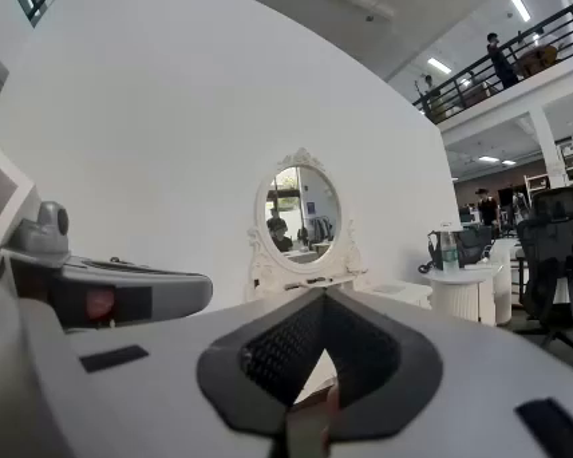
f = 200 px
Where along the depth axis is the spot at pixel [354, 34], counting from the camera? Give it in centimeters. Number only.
304.1
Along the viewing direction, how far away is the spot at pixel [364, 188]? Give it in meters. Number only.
1.254
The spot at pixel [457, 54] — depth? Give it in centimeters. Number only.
273.2
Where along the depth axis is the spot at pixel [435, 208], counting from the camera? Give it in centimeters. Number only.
150.2
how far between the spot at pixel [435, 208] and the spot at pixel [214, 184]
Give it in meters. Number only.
1.756
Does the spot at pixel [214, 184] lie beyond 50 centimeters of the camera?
yep
